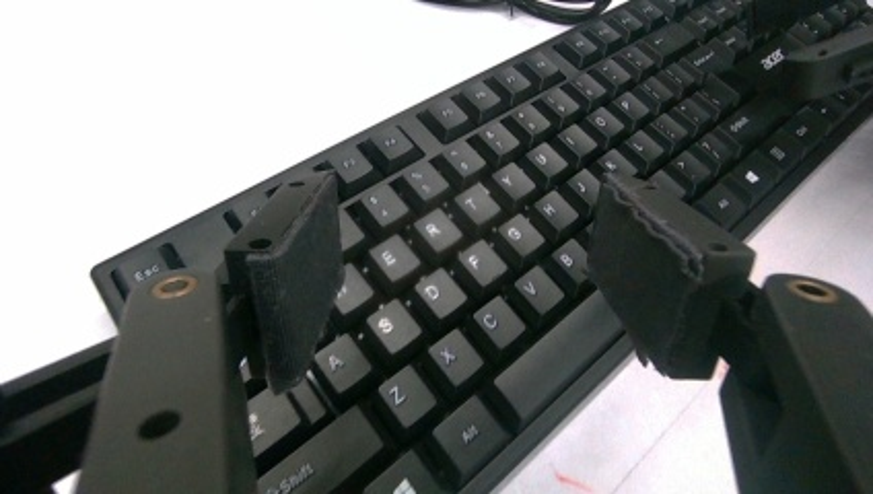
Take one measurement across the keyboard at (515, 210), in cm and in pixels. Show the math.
Actual size ≈ 13.1 cm
Edges: (453, 86), (601, 383)
Size in the image = √((601 − 453)² + (383 − 86)²) = 332 px
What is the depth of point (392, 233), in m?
0.159
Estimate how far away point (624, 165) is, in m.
0.183
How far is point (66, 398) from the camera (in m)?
0.063
